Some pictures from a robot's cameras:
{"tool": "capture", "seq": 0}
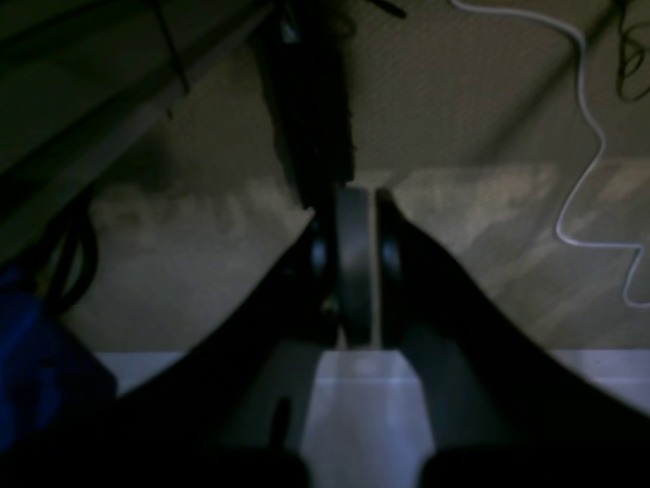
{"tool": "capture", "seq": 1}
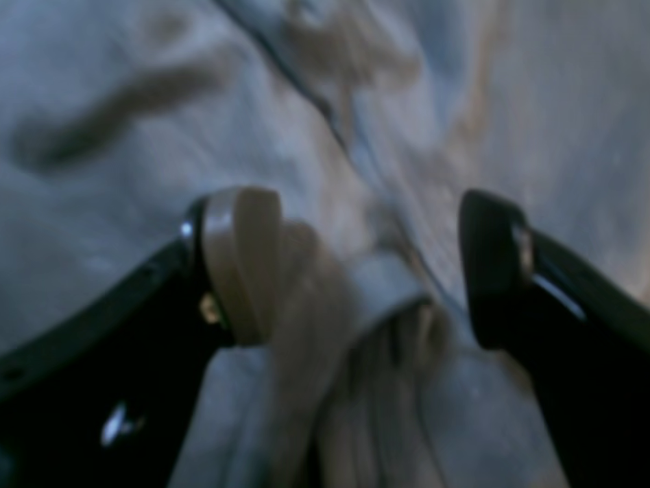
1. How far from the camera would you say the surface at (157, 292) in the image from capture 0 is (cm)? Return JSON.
{"answer_cm": 99.4}
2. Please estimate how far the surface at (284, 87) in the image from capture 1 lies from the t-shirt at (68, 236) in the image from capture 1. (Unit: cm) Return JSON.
{"answer_cm": 11.2}
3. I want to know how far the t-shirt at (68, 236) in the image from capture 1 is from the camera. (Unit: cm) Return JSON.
{"answer_cm": 17.3}
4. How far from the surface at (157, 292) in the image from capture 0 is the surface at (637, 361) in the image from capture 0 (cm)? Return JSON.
{"answer_cm": 135.1}
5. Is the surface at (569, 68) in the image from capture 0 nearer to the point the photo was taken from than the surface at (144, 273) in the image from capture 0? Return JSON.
{"answer": true}
